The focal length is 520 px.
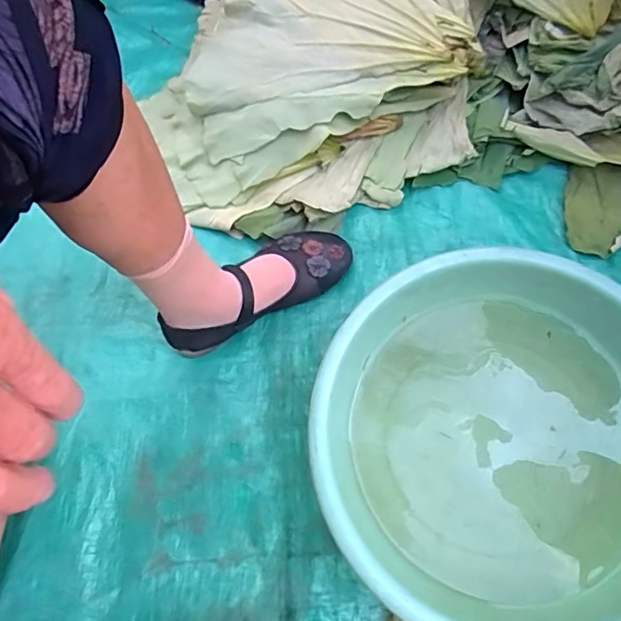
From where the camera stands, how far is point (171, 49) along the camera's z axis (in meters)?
0.818

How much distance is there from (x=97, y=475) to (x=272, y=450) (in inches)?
7.43

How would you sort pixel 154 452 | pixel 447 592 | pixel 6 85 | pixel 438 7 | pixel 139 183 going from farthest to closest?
pixel 438 7 → pixel 154 452 → pixel 447 592 → pixel 139 183 → pixel 6 85

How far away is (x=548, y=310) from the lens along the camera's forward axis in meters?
0.509

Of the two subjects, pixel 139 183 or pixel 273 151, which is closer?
pixel 139 183

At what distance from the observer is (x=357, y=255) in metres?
0.638

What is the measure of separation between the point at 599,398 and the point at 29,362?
495mm

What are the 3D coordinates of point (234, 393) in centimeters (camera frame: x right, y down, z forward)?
(-8.4, 9.3, 59.8)

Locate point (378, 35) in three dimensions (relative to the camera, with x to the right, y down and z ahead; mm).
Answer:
(86, -345, 646)

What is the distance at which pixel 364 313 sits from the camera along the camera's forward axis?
0.503 metres

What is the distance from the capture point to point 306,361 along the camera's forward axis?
1.978 ft

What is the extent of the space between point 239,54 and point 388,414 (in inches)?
19.58

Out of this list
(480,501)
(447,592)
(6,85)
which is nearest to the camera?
(6,85)

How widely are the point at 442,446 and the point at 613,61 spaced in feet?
1.644

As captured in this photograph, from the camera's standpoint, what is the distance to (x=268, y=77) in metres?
0.659

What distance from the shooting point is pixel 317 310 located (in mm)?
626

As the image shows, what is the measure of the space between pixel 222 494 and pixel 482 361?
303 mm

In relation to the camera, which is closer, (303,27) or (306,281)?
(306,281)

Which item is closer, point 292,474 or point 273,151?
point 292,474

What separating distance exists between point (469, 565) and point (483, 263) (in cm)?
29.0

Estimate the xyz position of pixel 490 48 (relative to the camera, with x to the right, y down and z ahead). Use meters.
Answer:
(0.239, -0.346, 0.673)

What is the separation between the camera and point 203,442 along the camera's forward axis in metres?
0.582

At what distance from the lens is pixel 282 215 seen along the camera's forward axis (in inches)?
25.73
